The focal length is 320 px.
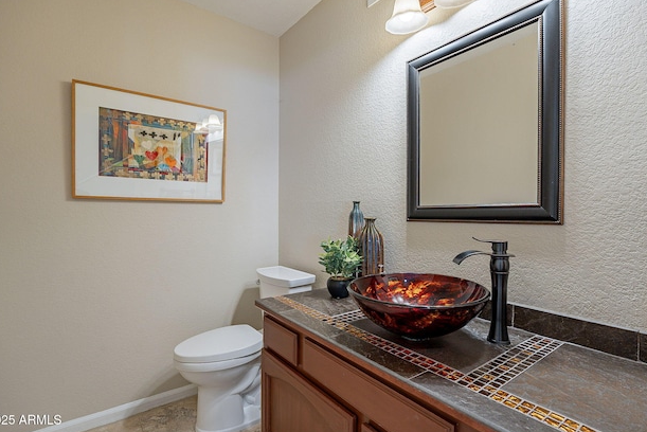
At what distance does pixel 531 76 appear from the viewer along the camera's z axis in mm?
1082

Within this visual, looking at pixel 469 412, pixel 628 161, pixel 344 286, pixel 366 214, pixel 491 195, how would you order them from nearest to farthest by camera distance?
pixel 469 412, pixel 628 161, pixel 491 195, pixel 344 286, pixel 366 214

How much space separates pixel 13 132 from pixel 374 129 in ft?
5.97

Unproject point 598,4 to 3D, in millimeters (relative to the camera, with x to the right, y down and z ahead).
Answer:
(816, -627, 949)

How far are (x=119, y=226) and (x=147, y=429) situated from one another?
116cm

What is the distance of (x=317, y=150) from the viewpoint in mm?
2099

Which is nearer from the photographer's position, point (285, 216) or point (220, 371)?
point (220, 371)

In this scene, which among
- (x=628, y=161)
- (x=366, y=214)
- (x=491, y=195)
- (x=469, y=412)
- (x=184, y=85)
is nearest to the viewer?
(x=469, y=412)

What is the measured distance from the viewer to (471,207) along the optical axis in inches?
49.2

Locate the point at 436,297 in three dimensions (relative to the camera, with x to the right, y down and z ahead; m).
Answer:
(0.41, 0.29, 1.17)

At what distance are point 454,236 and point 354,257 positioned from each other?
44 cm

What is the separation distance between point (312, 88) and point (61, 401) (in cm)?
231

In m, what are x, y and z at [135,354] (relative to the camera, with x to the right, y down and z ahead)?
(-1.14, 0.84, 1.95)

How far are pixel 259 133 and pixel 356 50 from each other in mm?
960

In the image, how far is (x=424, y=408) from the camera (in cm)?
73

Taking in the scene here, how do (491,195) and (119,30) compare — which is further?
(119,30)

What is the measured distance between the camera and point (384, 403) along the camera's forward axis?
32.3 inches

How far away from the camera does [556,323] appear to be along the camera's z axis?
1012 millimetres

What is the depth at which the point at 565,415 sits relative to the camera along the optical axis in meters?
0.62

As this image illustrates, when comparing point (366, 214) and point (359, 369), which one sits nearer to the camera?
point (359, 369)

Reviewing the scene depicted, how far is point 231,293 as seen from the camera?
230 centimetres

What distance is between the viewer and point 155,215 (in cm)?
201

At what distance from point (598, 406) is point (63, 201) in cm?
229
